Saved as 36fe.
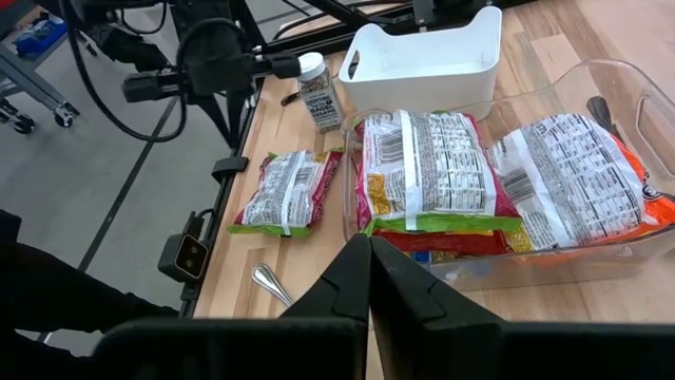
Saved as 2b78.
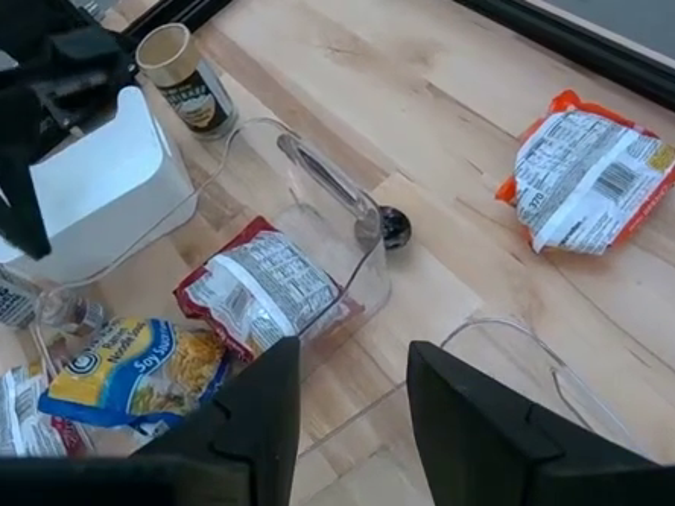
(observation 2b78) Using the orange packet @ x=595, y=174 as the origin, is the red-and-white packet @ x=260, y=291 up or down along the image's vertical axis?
down
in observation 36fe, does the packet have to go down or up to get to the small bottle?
up
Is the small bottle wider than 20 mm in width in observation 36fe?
yes
